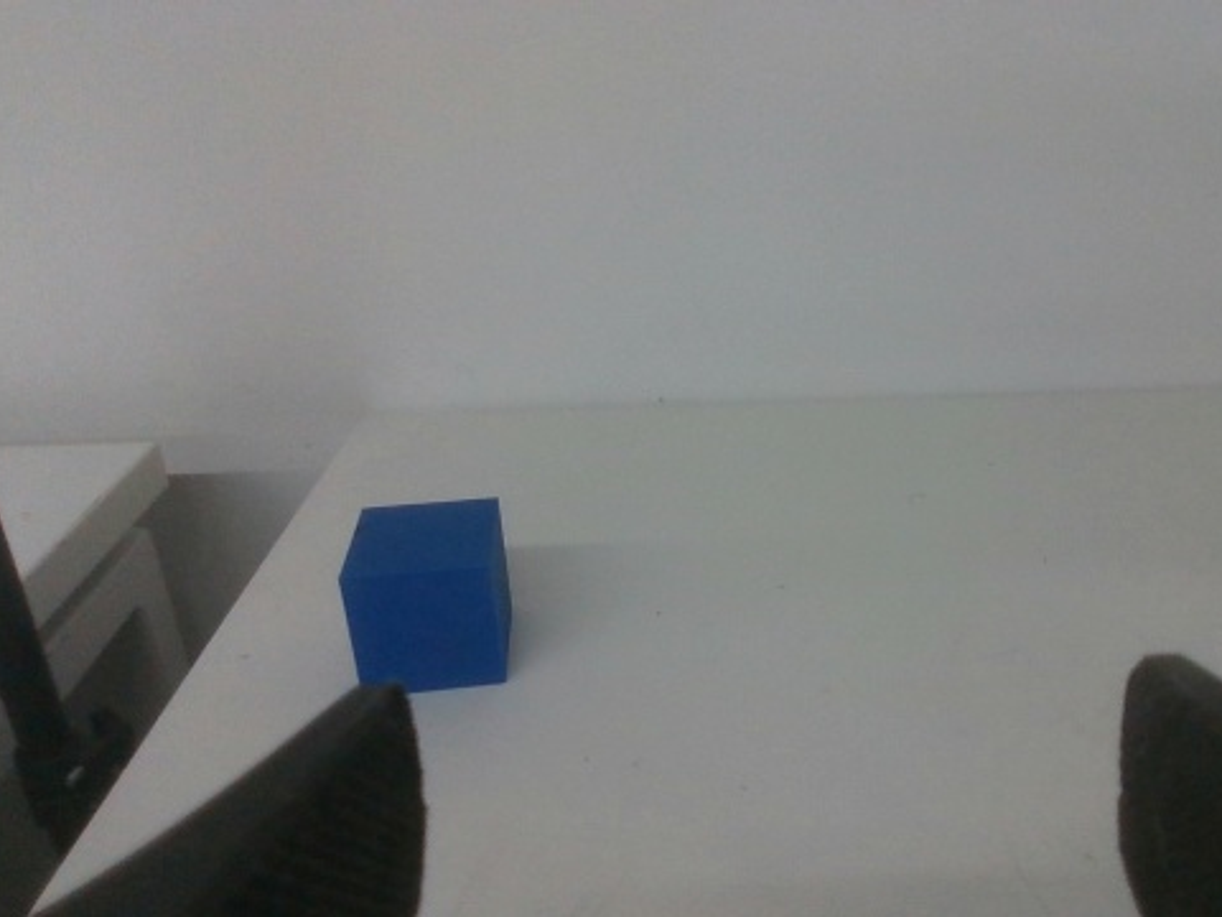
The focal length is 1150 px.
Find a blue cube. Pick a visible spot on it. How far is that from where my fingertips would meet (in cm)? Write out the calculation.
Where the fingertips would meet: at (792, 741), depth ≈ 11.9 cm
Blue cube: at (428, 594), depth ≈ 40.1 cm
Forward = object depth - fingertip depth = 40.1 - 11.9 = 28.2 cm
Right of the fingertips ≈ -11.7 cm
Down from the fingertips ≈ 1.7 cm
Distance = √(forward² + right² + down²) = √(28.2² + (-11.7)² + 1.7²) = 30.6 cm
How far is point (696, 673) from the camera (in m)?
0.43
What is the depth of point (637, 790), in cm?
37.4
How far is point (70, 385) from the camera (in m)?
0.66
